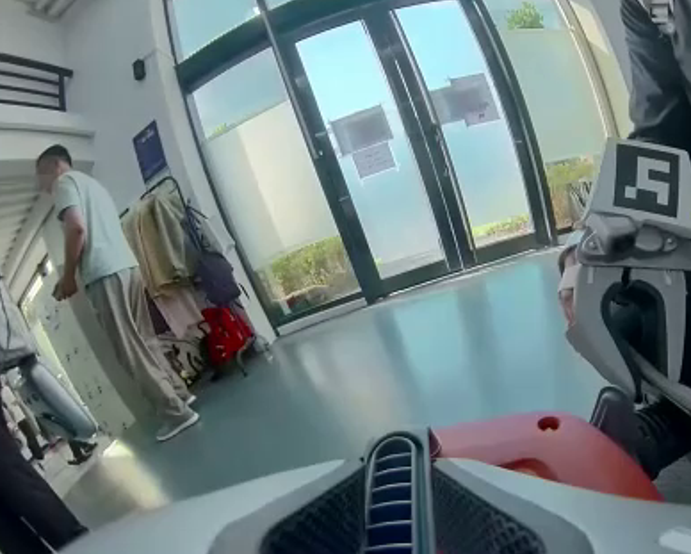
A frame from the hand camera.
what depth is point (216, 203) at Approx. 228 cm
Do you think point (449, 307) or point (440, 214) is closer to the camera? Point (449, 307)
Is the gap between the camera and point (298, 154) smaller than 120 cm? Nope
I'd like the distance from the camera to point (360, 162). Approx. 209 cm
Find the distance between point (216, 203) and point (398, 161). Approx. 151 cm
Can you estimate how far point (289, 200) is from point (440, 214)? Approx. 121 cm
